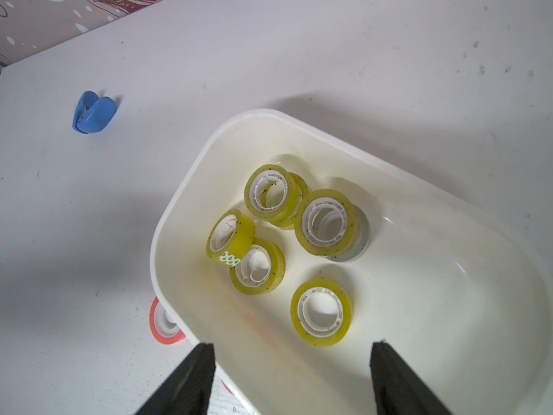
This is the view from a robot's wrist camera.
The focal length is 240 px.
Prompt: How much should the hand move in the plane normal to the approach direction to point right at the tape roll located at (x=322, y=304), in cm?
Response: The gripper should go 2.6 cm right and 7.2 cm down.

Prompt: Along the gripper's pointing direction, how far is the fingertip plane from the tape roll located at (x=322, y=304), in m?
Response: 0.095 m or so.

